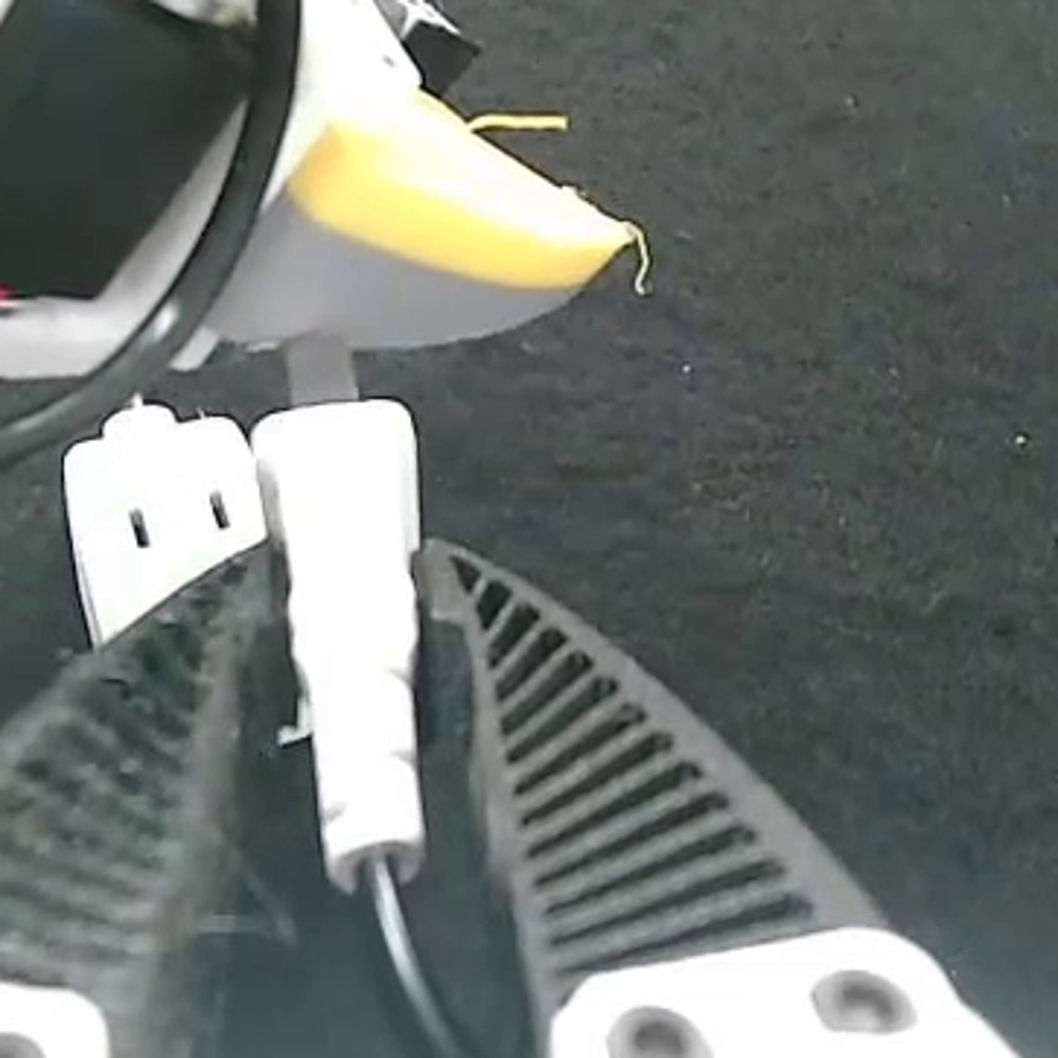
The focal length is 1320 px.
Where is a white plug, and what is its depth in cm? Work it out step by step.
Location: (336, 461)
Edges: (328, 405), (409, 873)
Size in the image = sqrt((409 - 328)^2 + (873 - 405)^2) = 475 px
Actual size ≈ 4.4 cm
Depth = focal length * actual size / size in the image = 1320 * 4.4 / 475 = 12.2 cm
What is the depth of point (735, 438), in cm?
24.3
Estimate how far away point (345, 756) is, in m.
0.118
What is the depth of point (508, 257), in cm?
13.2
